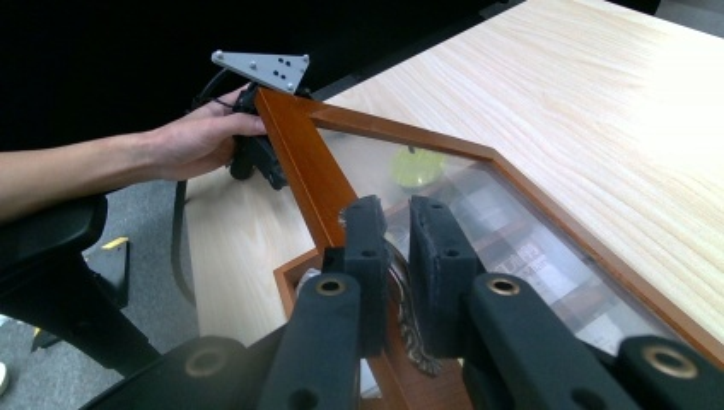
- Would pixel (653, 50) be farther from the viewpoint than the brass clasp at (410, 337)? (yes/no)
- yes
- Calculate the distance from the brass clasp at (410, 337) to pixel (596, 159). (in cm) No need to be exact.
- 33 centimetres
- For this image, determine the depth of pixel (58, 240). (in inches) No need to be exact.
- 14 inches
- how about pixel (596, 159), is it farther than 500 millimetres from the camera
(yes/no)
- no
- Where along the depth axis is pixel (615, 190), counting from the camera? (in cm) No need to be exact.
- 31 centimetres
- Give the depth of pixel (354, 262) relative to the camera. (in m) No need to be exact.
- 0.08 metres
